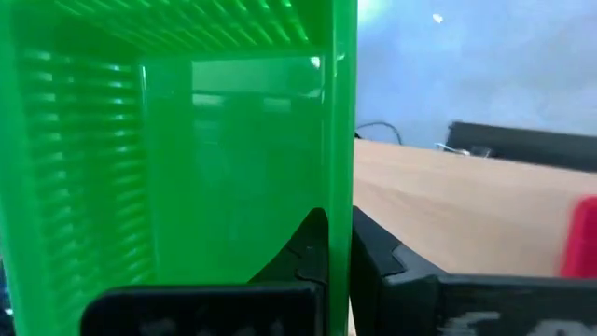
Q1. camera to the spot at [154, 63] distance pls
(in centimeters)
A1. 18.2 cm.

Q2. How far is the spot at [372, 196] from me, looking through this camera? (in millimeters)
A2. 320 mm.

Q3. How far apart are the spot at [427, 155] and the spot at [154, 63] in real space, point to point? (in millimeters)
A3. 249 mm.

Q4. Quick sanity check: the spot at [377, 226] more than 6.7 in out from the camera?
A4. No.

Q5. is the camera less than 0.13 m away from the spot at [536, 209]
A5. No.

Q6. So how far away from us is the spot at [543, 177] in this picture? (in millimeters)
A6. 236 mm.

